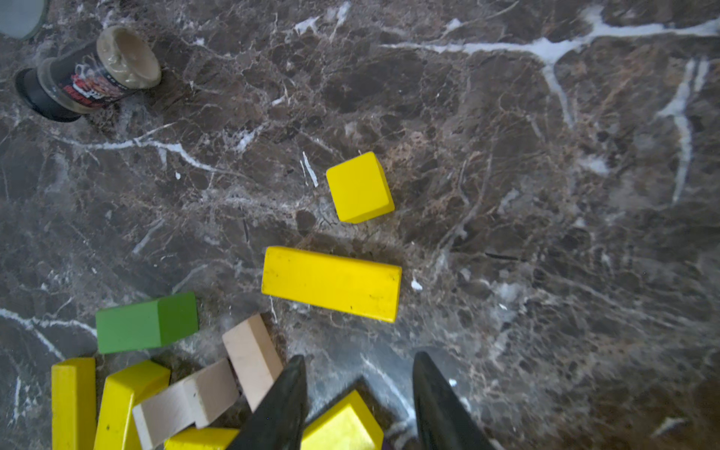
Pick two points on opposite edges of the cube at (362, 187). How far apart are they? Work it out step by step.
Real size ≈ 3.2 cm
Opposite edges: (332, 198), (386, 180)
Size in pixels = √((386 − 332)² + (198 − 180)²) = 57 px
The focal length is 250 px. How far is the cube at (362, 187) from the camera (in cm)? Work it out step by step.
Distance from the camera = focal length × real size ÷ size in pixels = 250 × 3.2 ÷ 57 = 14.0 cm
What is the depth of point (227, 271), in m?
0.194
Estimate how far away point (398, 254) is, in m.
0.163
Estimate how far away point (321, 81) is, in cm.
18.1
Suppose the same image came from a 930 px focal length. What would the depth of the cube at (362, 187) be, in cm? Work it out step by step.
Distance from the camera = focal length × real size ÷ size in pixels = 930 × 3.2 ÷ 57 = 52.2 cm
